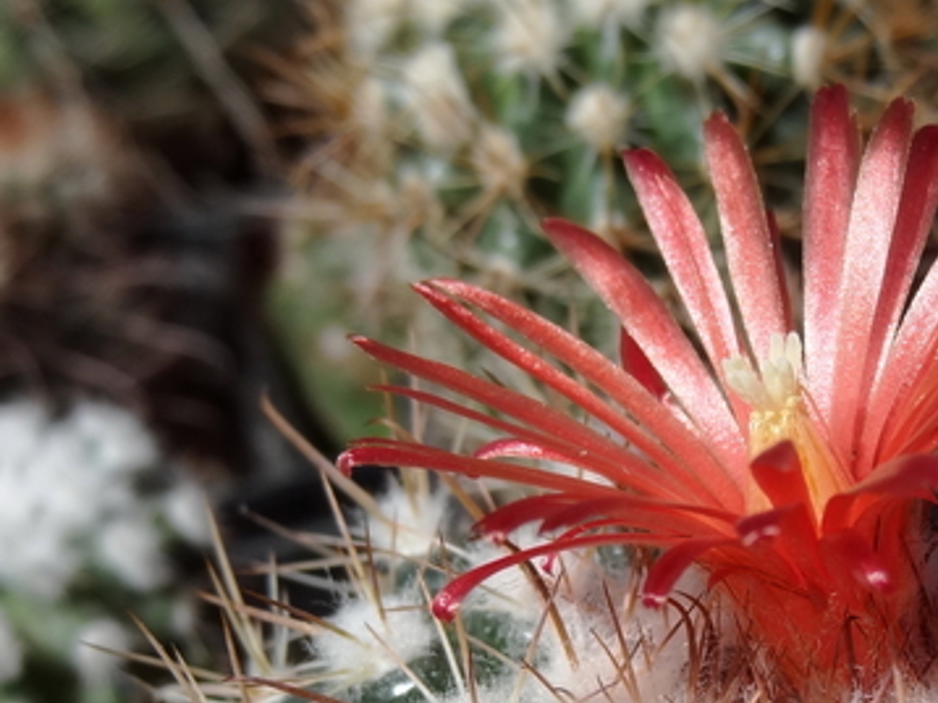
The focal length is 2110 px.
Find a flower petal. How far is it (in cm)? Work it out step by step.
Pixel: (748, 237)
Endpoints: (719, 116), (769, 352)
Apparent span = √((769 - 719)² + (352 - 116)²) = 241 px
True span ≈ 1.2 cm
Distance from the camera = focal length · true span / apparent span = 2110 · 1.2 / 241 = 10.5 cm
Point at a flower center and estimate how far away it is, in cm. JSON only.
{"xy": [784, 421], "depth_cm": 9.5}
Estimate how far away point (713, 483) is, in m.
0.098
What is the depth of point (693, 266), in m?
0.102
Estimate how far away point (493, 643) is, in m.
0.104
